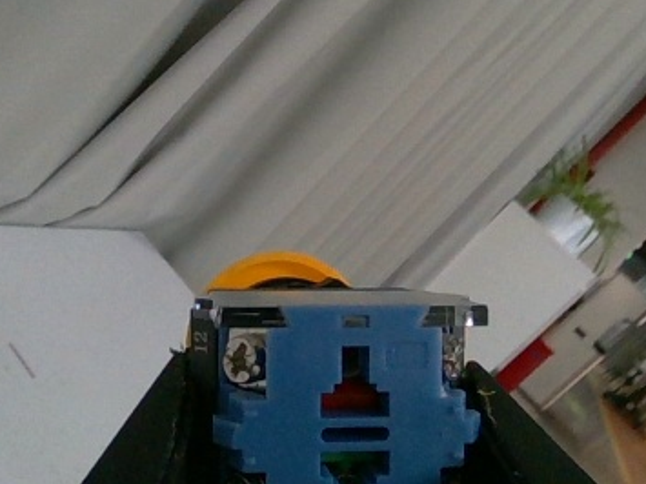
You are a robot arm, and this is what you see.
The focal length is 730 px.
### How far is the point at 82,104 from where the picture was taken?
0.63 metres

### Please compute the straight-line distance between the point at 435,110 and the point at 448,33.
0.29 metres

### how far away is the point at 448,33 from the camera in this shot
0.94 metres

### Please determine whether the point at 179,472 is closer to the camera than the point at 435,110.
yes

